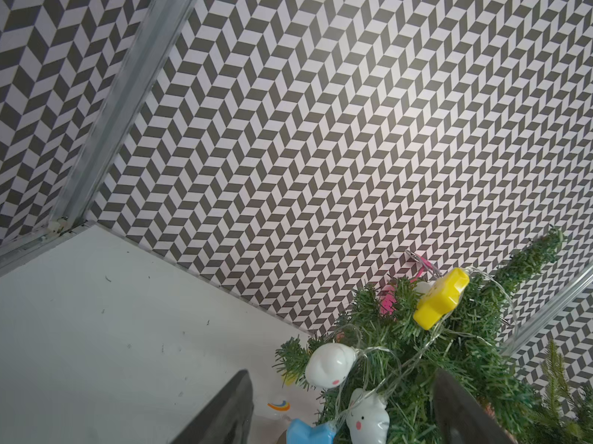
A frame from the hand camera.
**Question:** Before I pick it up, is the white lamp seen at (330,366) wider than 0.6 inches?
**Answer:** yep

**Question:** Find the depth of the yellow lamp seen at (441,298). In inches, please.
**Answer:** 7.9 inches

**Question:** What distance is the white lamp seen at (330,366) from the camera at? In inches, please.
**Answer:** 7.5 inches

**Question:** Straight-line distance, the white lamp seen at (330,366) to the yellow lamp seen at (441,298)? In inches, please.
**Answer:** 4.0 inches

